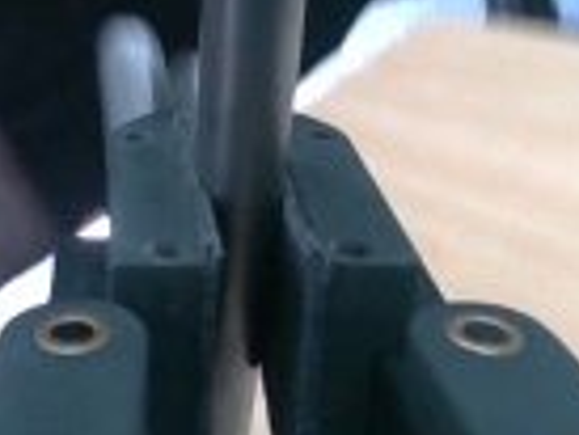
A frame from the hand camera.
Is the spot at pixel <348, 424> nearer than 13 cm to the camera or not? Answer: Yes
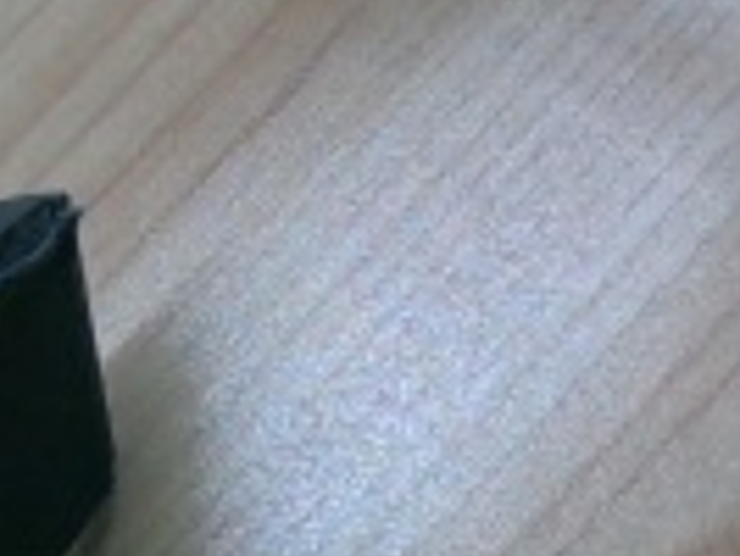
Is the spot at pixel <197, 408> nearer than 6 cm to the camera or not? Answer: No
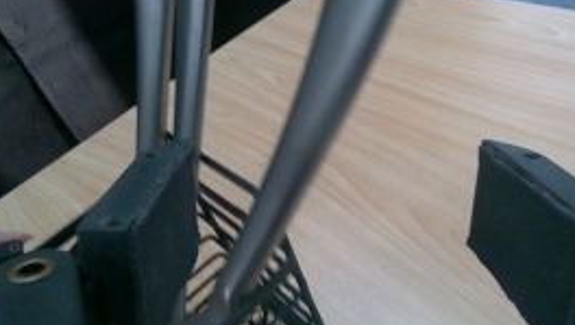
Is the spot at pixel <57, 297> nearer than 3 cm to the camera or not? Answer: No
